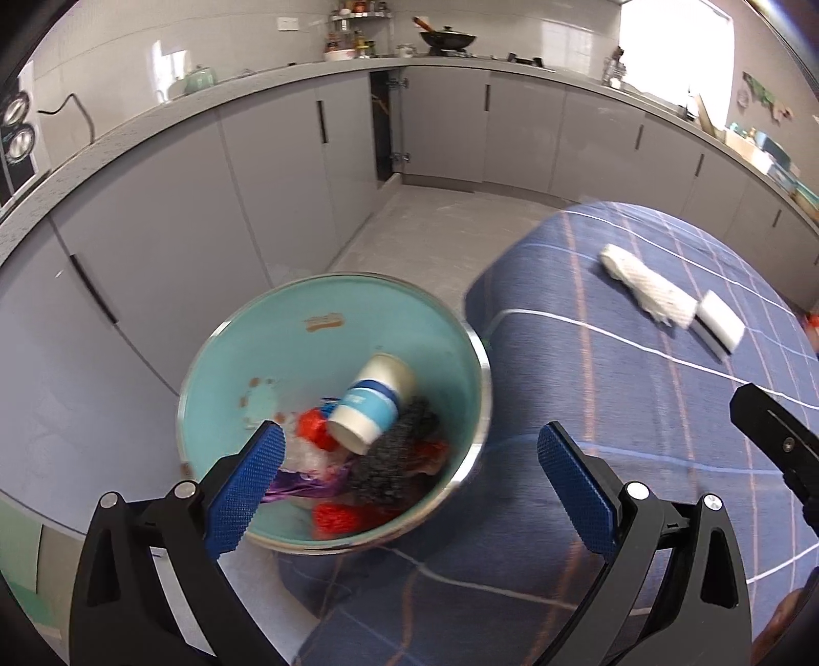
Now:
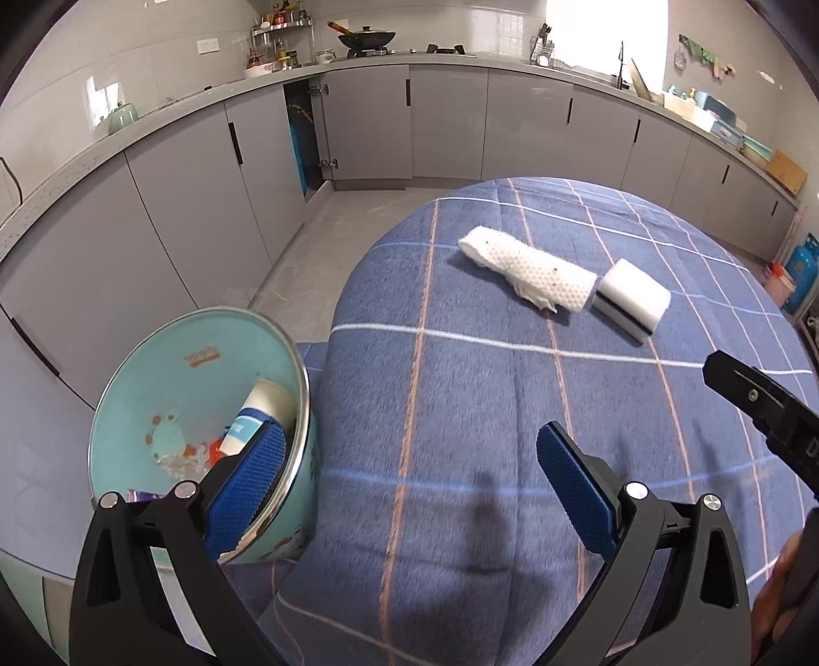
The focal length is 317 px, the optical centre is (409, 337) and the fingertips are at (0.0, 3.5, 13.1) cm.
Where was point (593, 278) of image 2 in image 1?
[694, 303]
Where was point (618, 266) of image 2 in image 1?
[709, 296]
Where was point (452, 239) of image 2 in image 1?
[588, 251]
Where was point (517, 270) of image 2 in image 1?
[645, 287]
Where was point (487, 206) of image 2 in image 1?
[605, 226]
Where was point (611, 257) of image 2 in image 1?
[697, 287]
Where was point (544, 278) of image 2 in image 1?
[664, 297]
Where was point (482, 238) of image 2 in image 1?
[618, 255]
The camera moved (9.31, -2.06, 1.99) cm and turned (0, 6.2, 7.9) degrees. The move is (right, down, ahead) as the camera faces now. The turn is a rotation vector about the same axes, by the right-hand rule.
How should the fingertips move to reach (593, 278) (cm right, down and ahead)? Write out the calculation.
Match in image 1: (694, 303)
Lens distortion: too large to triangulate
Depth by eye ≈ 20.4 cm
Right of the camera ≈ 13.6 cm
Down from the camera ≈ -4.3 cm
Offset = (right, down, depth) - fingertips = (13.6, -4.3, 20.4) - (0.0, 3.5, 13.1) = (13.6, -7.8, 7.3) cm
Between the fingers? no
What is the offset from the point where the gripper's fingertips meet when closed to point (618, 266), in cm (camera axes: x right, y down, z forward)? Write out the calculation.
Match in image 1: (709, 296)
Lens distortion: too large to triangulate
Depth by eye ≈ 21.3 cm
Right of the camera ≈ 17.1 cm
Down from the camera ≈ -5.8 cm
Offset = (right, down, depth) - fingertips = (17.1, -5.8, 21.3) - (0.0, 3.5, 13.1) = (17.1, -9.3, 8.2) cm
Between the fingers? no
